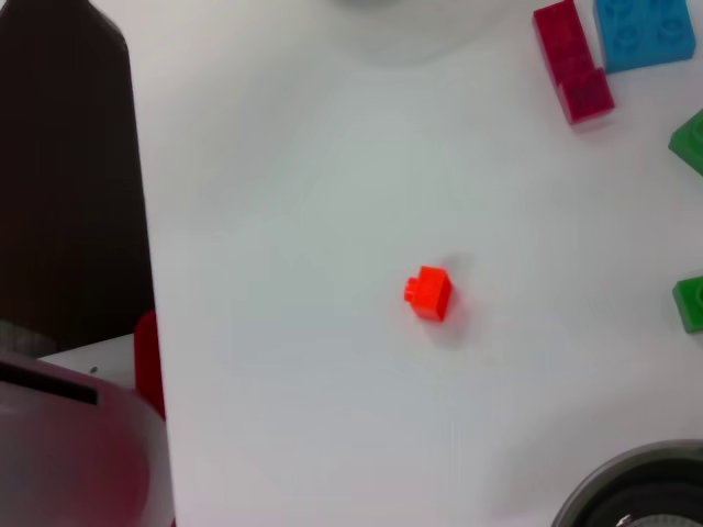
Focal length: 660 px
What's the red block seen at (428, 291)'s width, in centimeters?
1.6 centimeters.

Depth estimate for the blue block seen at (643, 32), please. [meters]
0.255 meters.

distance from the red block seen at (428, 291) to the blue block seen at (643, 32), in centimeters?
12.9 centimeters.

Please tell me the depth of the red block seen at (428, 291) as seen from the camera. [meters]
0.237 meters.

